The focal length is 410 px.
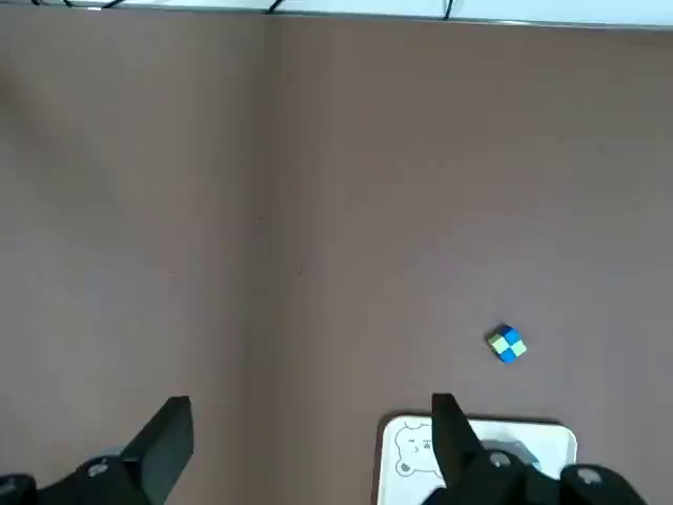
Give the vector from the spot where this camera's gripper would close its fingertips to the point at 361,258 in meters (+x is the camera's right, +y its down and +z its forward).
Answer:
(0.044, -0.049, 0.465)

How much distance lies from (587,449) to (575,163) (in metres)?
0.453

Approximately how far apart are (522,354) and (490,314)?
3.21 inches

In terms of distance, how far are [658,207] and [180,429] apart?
75.1cm

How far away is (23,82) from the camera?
597 millimetres

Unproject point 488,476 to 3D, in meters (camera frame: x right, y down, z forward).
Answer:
(0.034, 0.050, 0.091)

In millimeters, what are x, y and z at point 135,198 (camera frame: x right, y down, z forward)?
(-304, -84, 608)

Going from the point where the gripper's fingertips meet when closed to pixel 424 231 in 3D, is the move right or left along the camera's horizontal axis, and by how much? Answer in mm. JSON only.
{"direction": "right", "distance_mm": 140}

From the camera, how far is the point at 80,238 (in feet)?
1.999

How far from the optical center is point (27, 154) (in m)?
0.602

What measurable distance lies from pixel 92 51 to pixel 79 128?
0.116 m

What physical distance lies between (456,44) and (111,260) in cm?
61.3

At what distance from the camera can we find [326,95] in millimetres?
607

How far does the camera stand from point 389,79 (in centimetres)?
60.8

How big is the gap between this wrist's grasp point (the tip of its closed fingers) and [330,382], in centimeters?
49.5

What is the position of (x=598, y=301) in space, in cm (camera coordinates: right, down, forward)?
(40.8, 7.4, 63.2)

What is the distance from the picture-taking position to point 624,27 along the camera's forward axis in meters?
0.611

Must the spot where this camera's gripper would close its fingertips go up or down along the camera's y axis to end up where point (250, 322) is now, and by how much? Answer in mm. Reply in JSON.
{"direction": "down", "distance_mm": 49}

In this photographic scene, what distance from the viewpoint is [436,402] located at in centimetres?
13.2

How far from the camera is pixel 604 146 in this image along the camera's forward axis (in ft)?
2.033

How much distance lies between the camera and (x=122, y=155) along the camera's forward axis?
1.985 ft

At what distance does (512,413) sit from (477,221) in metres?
0.309
